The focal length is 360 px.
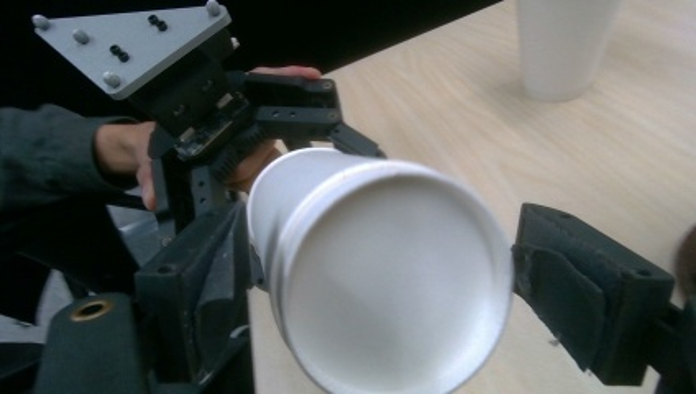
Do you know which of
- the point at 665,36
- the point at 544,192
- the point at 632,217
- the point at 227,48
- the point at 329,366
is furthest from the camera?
the point at 665,36

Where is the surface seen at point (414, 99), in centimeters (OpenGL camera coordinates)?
(7.8, 11.3, -41.3)

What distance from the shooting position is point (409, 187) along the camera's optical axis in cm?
8.3

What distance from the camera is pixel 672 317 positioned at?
0.065 metres

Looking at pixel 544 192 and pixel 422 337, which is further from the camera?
pixel 544 192

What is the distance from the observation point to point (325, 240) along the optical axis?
0.272 feet

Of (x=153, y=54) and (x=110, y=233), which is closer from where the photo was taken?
(x=153, y=54)

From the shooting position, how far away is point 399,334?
0.290 ft

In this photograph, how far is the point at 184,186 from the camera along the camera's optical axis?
197 mm

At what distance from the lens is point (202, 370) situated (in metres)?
0.069

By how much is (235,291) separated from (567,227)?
0.246 feet

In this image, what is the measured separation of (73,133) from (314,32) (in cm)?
40.4

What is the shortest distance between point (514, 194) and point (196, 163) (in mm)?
237

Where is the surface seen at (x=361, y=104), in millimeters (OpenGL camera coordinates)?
(18, 113, -435)

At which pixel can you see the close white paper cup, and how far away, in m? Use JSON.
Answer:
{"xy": [386, 271], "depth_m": 0.086}

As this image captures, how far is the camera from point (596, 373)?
0.067 metres

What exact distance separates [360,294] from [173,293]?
0.041m

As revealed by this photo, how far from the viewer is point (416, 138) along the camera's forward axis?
1.203 feet
